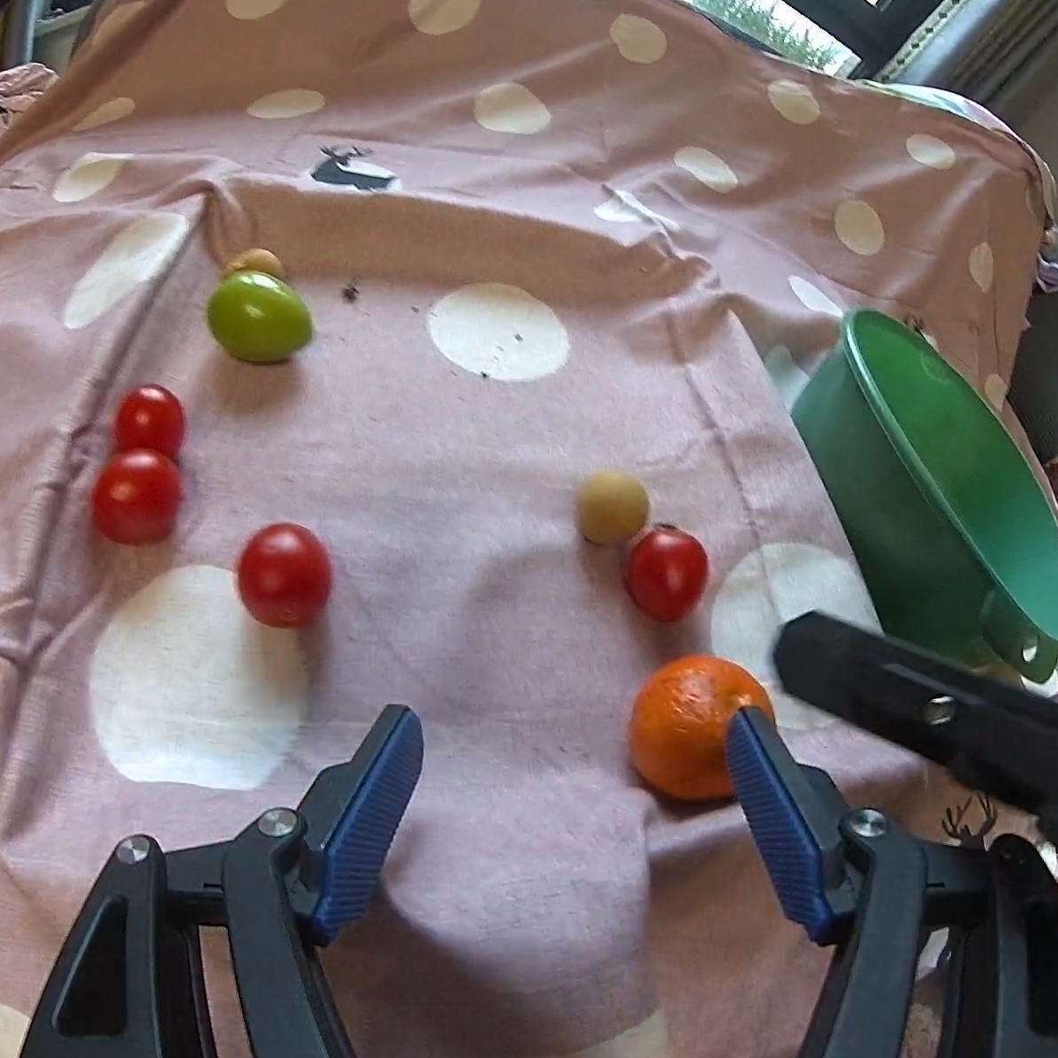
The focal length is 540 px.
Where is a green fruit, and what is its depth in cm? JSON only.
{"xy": [259, 319], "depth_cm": 15.5}
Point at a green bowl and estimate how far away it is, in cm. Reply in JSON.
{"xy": [946, 514], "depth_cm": 16.0}
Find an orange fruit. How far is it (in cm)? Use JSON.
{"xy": [681, 714], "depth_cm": 13.9}
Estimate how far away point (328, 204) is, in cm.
19.2
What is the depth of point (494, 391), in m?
0.211
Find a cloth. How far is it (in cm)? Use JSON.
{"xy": [597, 211], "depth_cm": 31.5}
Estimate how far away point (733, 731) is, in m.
0.113
